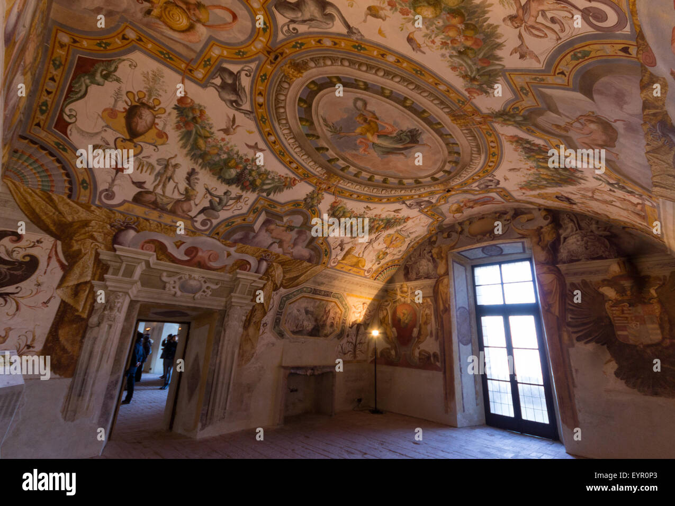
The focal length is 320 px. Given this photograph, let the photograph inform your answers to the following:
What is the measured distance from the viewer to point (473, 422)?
824cm

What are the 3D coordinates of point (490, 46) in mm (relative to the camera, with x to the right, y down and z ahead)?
(1536, -2074, 3203)

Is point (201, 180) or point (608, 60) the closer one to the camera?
point (608, 60)

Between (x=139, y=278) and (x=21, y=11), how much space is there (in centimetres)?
459

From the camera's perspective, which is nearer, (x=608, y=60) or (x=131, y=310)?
(x=608, y=60)

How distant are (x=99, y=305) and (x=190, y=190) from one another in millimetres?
2464

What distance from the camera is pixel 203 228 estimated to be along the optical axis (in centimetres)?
608

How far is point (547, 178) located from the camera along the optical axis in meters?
5.64

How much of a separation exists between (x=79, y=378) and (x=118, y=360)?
600 mm

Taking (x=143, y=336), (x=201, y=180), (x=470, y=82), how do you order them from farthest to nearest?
1. (x=143, y=336)
2. (x=201, y=180)
3. (x=470, y=82)

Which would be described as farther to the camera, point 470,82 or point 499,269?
point 499,269

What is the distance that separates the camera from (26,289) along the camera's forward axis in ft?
15.4

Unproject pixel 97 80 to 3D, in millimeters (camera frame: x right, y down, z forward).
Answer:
(-2958, -2128, 3968)

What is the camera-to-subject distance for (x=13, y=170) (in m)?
4.32

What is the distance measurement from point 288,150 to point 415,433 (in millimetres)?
6687

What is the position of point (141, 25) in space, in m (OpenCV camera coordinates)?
(-2.10, -2.44, 3.45)

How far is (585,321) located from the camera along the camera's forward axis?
6.60 m

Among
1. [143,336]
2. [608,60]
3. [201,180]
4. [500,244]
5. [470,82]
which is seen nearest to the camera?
[608,60]

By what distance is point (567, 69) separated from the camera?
3.08 meters

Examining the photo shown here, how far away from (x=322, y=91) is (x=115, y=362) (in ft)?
18.6

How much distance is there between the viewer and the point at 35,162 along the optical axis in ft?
14.4

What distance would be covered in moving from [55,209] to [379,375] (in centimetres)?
881

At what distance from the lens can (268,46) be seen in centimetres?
372
